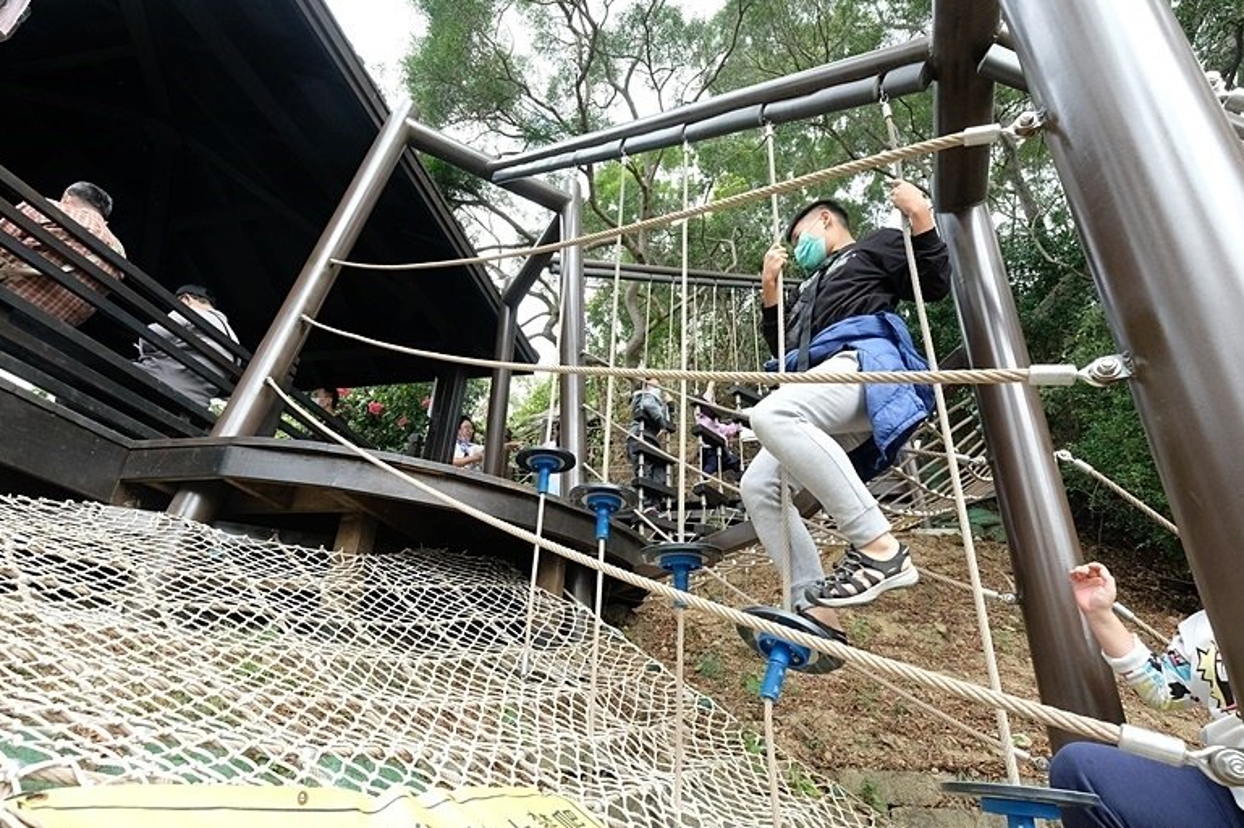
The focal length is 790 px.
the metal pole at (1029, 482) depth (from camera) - 231.0 centimetres
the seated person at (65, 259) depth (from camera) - 354.6 centimetres
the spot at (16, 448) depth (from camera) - 303.3 centimetres
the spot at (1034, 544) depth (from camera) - 222.7 centimetres
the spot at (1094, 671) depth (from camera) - 202.4 centimetres
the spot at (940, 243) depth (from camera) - 265.1 centimetres
